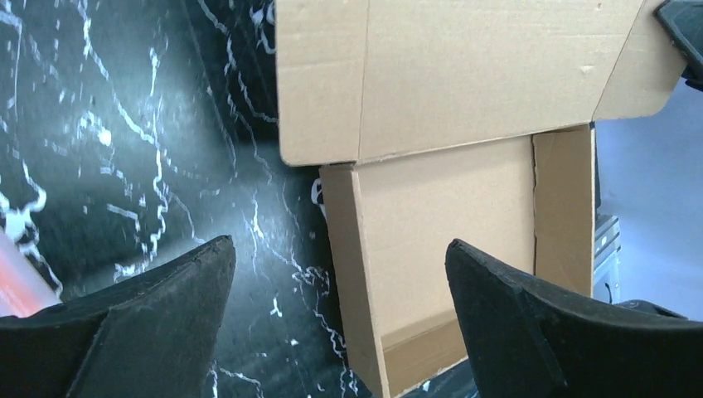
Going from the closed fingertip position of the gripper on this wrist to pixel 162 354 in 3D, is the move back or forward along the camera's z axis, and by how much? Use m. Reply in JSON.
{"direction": "back", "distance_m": 0.059}

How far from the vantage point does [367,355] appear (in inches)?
10.83

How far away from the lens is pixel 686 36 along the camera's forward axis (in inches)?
11.11

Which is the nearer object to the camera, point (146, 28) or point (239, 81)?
point (146, 28)

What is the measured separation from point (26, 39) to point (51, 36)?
1.1 cm

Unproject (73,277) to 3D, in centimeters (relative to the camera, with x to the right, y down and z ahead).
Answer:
(-15.6, 4.3, 20.3)

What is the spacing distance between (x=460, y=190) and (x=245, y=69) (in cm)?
21.7

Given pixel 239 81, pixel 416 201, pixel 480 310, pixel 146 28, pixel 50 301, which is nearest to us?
pixel 480 310

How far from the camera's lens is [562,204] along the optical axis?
367 mm

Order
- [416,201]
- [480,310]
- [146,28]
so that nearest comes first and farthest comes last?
1. [480,310]
2. [146,28]
3. [416,201]

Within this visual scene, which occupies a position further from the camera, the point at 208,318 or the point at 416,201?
the point at 416,201

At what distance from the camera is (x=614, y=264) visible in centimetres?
66.6

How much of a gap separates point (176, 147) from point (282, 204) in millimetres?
84

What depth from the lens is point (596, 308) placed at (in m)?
0.08

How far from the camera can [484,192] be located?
0.36 meters

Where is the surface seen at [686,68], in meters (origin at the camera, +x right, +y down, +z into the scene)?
(0.304, -0.120, 0.316)

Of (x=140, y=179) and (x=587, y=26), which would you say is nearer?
(x=140, y=179)

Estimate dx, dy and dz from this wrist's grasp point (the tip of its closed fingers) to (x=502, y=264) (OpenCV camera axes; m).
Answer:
(0.051, 0.002, -0.040)

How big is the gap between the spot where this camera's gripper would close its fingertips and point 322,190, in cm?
13.7

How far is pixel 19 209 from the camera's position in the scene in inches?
7.38

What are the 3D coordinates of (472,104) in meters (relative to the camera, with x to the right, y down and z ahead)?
(0.085, -0.065, 0.237)

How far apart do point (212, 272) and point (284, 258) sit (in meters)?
0.15

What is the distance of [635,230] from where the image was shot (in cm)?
62.7

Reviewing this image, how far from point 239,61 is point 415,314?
0.870ft

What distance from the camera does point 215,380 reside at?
0.25 meters

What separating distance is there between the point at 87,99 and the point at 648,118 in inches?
28.24

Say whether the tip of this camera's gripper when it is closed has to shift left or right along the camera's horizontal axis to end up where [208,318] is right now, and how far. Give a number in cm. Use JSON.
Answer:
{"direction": "left", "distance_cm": 4.4}
